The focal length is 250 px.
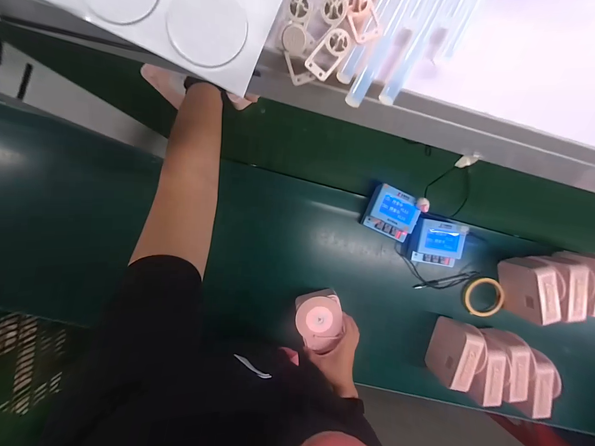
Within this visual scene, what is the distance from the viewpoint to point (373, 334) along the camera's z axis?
0.610 meters

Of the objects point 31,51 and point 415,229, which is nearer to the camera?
point 31,51

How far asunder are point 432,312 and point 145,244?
642 mm

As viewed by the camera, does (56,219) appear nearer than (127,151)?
Yes

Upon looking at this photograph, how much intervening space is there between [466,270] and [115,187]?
3.091ft

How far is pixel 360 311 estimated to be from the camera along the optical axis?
1.996 feet

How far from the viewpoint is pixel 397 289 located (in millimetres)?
614

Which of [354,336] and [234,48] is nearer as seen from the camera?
[234,48]

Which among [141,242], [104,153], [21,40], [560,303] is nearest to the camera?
[141,242]

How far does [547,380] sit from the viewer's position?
1.743 feet

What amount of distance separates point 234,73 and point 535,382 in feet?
2.576

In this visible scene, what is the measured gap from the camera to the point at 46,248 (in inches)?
22.62

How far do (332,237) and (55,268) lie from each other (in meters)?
0.649

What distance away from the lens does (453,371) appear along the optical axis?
53.1cm

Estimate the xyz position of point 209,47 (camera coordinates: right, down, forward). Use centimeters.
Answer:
(-4.0, -8.1, 11.7)

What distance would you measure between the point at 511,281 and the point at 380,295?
0.290 meters

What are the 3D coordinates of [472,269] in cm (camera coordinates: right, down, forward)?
(42.5, 11.4, 61.9)

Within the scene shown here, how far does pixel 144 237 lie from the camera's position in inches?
10.54

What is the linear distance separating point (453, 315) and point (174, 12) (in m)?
0.740

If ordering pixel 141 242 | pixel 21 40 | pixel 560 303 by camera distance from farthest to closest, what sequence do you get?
1. pixel 560 303
2. pixel 21 40
3. pixel 141 242

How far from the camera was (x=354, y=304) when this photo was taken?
607mm

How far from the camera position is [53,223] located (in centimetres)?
58.3

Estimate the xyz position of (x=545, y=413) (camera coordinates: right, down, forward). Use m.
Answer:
(0.524, 0.402, 0.538)
